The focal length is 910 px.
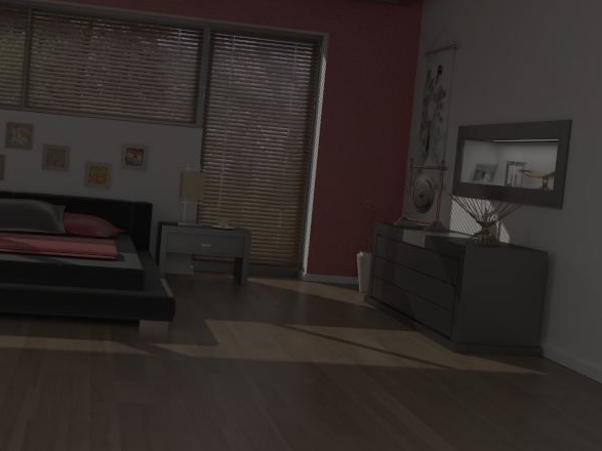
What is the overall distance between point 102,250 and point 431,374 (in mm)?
2121

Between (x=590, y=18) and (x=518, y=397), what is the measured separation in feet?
7.32

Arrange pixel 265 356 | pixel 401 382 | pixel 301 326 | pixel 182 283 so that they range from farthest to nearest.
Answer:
pixel 182 283 > pixel 301 326 > pixel 265 356 > pixel 401 382

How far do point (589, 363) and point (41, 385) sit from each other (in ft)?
9.42

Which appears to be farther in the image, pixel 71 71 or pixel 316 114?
pixel 316 114

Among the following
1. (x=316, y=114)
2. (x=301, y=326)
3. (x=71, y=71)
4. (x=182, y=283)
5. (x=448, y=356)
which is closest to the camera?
(x=448, y=356)

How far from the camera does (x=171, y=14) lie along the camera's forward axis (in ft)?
24.1

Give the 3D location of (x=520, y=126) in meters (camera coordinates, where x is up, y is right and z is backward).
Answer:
(0.63, 1.39, -5.83)

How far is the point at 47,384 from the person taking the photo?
3.62 metres

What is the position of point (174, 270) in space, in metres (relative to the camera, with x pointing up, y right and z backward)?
(-0.36, -1.03, -7.40)

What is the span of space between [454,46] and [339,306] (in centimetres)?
219

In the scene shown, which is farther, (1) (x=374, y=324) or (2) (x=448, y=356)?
(1) (x=374, y=324)

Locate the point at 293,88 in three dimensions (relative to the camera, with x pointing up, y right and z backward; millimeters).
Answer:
(1184, -64, -7860)

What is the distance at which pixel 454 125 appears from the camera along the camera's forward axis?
6925 millimetres

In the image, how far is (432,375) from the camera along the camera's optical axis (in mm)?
4516

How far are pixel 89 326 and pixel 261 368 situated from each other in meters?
1.13

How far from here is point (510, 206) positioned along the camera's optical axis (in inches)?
233

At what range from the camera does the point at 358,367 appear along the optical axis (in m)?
4.53

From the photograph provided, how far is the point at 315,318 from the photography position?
5887 millimetres

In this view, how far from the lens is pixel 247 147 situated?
776cm

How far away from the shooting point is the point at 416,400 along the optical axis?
3.99 meters

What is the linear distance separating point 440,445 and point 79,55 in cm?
513
